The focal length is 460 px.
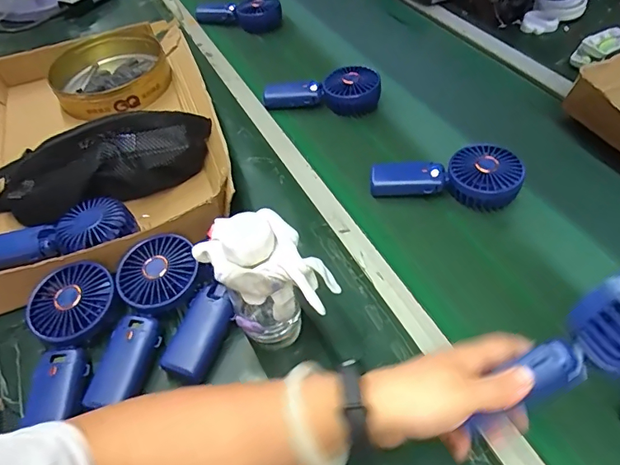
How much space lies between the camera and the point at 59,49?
2.453 ft

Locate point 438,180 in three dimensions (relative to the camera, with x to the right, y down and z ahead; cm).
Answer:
(16.0, -6.6, 57.4)

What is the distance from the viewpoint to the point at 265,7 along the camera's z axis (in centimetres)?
86.9

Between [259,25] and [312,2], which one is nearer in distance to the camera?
[259,25]

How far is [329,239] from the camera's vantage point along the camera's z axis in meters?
0.545

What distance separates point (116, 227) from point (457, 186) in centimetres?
40.8

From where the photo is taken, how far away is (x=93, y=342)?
48.2cm

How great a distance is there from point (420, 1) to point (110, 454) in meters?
0.931

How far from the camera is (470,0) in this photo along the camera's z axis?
2.907 ft

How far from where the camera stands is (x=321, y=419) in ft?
1.039

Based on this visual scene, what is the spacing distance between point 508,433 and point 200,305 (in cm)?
30.5

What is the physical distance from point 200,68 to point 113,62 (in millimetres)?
158

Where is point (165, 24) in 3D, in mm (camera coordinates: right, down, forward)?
(-287, -413, 899)

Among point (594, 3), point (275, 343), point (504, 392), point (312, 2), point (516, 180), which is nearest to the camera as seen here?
point (504, 392)

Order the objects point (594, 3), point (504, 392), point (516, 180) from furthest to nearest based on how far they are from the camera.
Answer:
point (594, 3) > point (516, 180) > point (504, 392)

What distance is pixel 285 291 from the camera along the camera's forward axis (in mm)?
400

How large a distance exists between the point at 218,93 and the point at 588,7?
2.304 ft

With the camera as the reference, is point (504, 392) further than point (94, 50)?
No

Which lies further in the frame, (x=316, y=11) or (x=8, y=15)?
(x=316, y=11)

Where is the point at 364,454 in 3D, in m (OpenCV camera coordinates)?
(0.046, 0.188, 0.399)

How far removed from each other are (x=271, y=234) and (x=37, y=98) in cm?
68.2

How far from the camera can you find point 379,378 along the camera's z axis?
32.3 centimetres

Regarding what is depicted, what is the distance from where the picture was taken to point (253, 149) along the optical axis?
656 mm
